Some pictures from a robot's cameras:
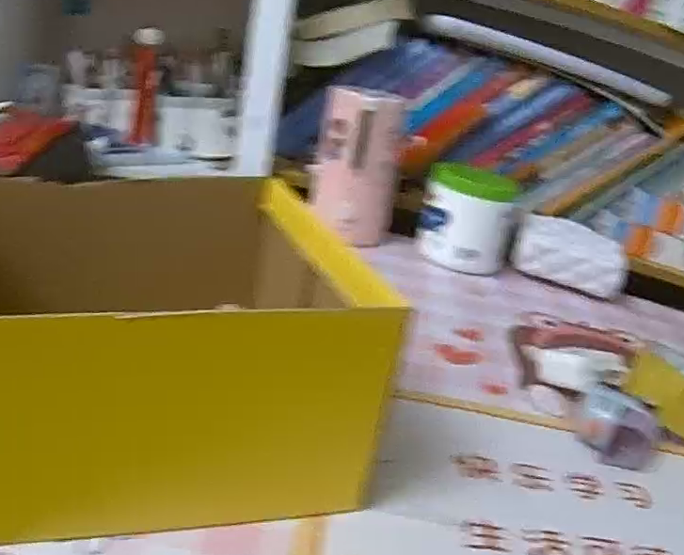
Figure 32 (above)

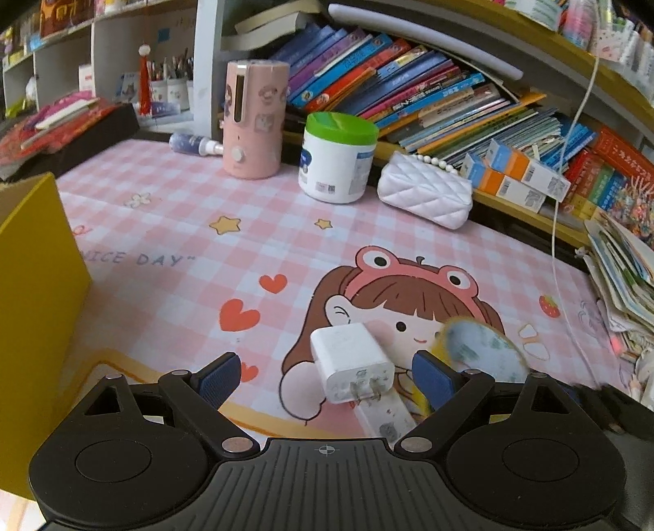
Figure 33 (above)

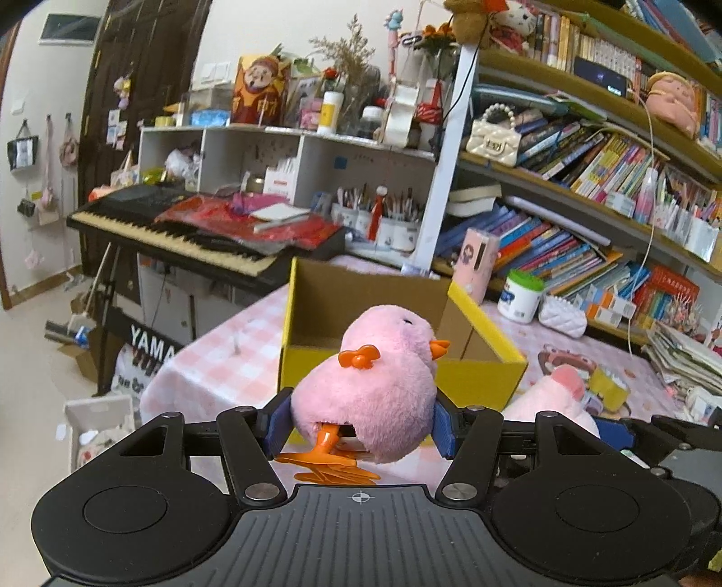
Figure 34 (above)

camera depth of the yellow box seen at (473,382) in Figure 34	305 mm
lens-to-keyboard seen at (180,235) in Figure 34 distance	737 mm
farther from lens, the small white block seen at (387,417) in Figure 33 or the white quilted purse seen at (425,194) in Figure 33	the white quilted purse
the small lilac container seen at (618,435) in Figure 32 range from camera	437 mm
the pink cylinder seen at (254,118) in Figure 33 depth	335 mm
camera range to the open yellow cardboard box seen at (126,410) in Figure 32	278 mm
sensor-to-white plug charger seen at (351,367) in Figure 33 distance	176 mm
